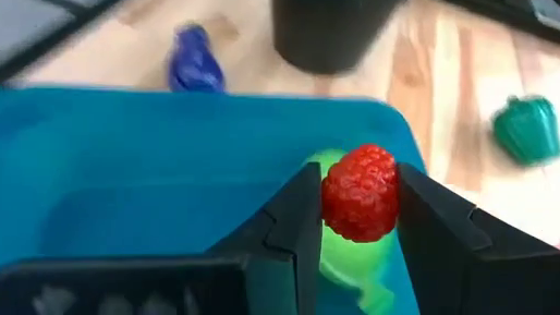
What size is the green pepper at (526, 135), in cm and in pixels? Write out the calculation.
Physical size ~ 5.4 cm
Edge pixels: (526, 96), (526, 166)
Size in the image = 166 - 96 = 70 px
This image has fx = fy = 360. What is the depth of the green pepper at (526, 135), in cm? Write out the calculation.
Distance = focal length * physical size / size in the image = 360 * 5.4 / 70 = 27.8 cm
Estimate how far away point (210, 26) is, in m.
0.30
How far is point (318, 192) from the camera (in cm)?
8.5
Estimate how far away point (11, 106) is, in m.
0.14
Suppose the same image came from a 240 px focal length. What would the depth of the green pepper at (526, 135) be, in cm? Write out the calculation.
Distance = focal length * physical size / size in the image = 240 * 5.4 / 70 = 18.5 cm
